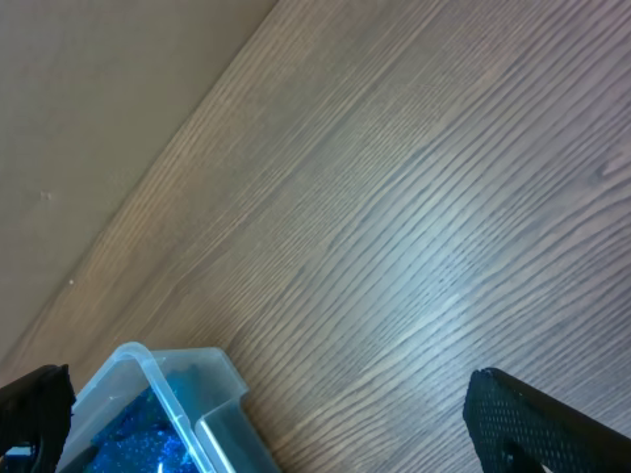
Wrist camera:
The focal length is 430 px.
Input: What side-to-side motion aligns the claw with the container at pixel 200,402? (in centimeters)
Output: left 6.8 centimeters
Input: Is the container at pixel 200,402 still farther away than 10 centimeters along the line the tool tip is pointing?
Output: yes
